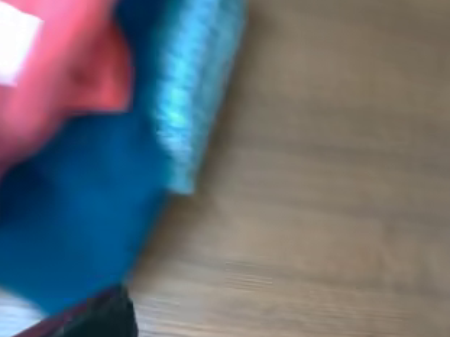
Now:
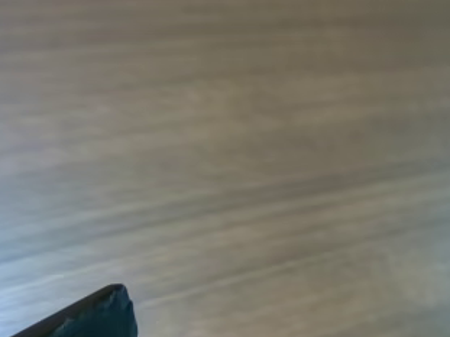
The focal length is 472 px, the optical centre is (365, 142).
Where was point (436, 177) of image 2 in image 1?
out of view
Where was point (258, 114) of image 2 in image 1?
out of view
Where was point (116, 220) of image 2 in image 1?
[391, 155]
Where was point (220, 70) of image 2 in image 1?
out of view
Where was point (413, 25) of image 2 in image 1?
out of view
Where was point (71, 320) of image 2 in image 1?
on the gripper
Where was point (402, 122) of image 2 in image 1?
out of view
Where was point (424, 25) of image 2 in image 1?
out of view
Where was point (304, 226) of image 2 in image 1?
out of view
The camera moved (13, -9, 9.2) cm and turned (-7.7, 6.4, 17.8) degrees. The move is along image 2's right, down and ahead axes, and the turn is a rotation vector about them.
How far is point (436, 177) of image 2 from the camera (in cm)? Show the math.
Match in image 1: out of view, so can't triangulate
Estimated depth ≈ 36.6 cm
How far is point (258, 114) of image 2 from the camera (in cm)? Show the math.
Match in image 1: out of view, so can't triangulate
Estimated depth ≈ 34.4 cm
